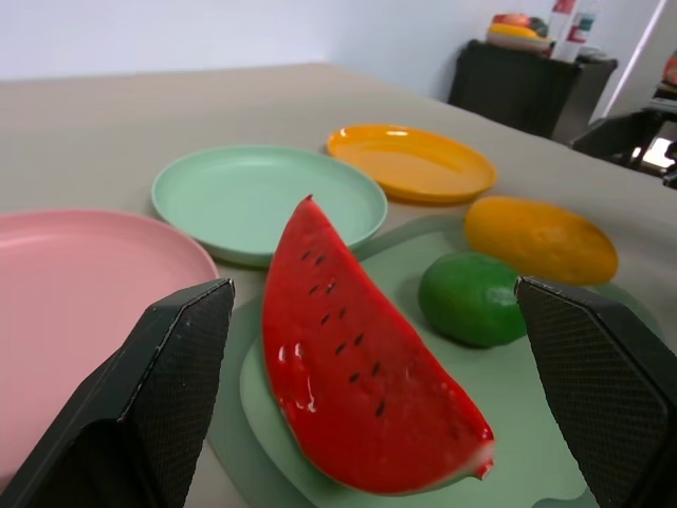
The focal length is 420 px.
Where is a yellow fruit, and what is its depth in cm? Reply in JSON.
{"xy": [544, 240], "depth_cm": 29.0}
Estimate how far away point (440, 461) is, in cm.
12.3
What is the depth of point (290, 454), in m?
0.18
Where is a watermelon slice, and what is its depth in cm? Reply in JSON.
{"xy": [377, 415], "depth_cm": 14.3}
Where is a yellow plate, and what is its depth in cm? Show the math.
Pixel: (417, 164)
Opposite edges: (327, 147), (494, 181)
Size in the image = sqrt((494 - 327)^2 + (181 - 147)^2) = 170 px
Real size ≈ 19.1 cm
Depth = focal length * real size / size in the image = 420 * 19.1 / 170 = 47.2 cm
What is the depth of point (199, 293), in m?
0.09
